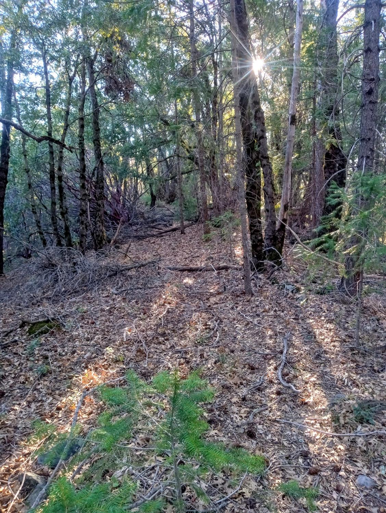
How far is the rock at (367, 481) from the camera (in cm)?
236.3
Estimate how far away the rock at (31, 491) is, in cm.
246.3
